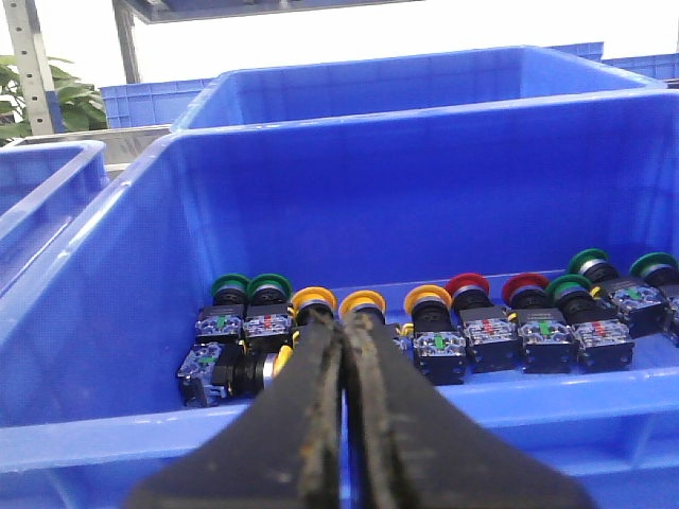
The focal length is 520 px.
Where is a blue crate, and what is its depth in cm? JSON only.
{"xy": [256, 95], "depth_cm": 71.8}
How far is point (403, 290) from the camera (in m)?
0.474
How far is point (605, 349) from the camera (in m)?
0.356
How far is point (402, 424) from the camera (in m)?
0.070
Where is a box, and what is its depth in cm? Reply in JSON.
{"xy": [50, 180], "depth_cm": 34.0}
